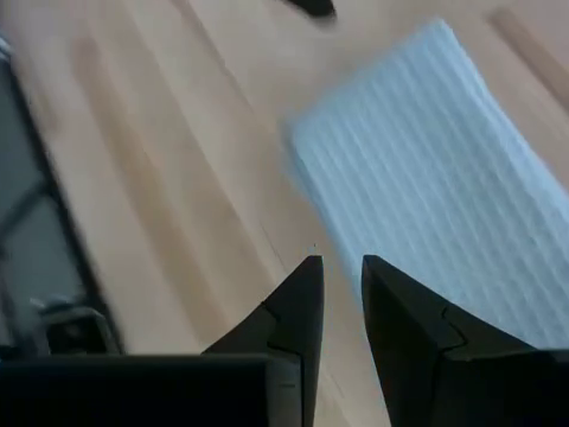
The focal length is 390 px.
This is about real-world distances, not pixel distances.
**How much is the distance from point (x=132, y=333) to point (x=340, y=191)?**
20.6 centimeters

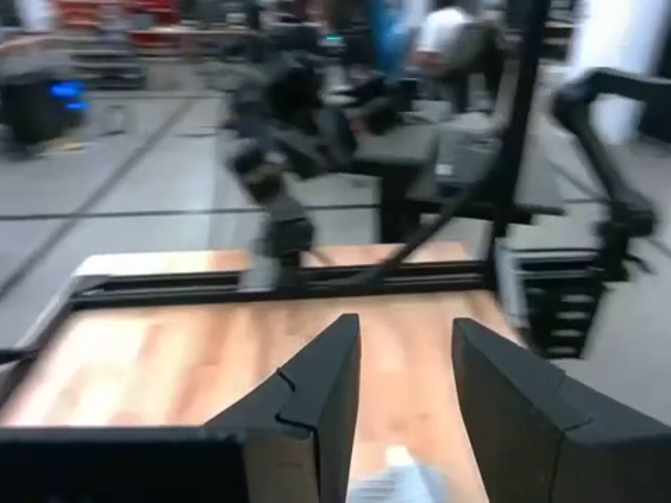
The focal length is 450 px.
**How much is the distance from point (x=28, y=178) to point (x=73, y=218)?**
83.6 centimeters

